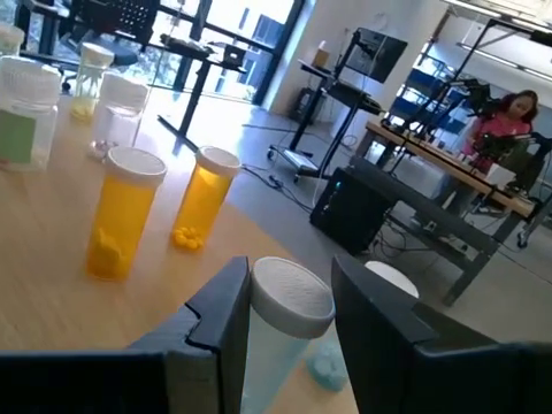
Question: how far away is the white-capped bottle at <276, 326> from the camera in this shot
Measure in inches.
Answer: Around 3.8 in

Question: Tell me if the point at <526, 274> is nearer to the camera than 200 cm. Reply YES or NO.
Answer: NO

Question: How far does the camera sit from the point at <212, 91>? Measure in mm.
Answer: Around 4709 mm

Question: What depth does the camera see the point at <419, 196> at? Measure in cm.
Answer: Around 270.5 cm

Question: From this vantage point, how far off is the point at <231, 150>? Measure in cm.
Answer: Around 345.5 cm

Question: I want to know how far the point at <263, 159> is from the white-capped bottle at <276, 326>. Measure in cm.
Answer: Around 356.8 cm

